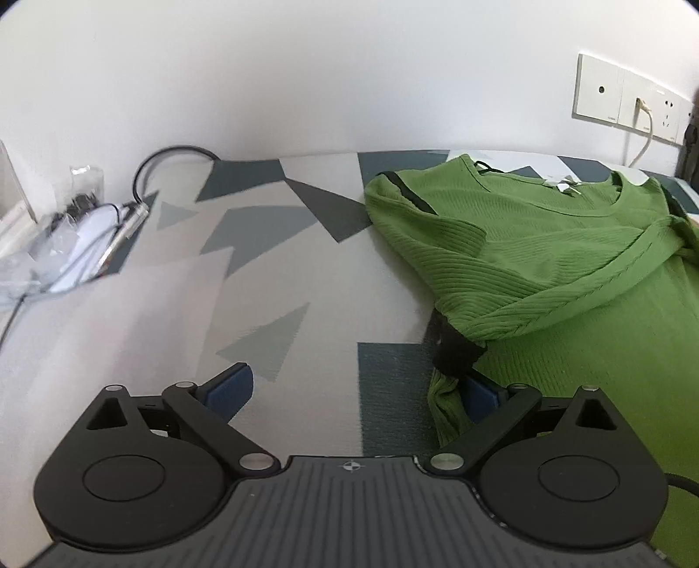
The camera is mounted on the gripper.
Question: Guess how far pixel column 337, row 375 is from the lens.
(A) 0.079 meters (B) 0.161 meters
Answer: (B)

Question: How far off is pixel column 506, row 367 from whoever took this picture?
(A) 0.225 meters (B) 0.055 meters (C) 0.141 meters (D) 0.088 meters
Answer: (C)

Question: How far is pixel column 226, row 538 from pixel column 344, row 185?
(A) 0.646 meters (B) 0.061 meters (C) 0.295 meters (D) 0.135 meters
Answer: (C)

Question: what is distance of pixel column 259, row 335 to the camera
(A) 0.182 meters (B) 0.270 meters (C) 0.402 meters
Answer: (A)

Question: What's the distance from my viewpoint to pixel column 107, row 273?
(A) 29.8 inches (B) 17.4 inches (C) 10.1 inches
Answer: (C)

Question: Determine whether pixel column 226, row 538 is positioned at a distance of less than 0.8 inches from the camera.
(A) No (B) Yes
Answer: (A)

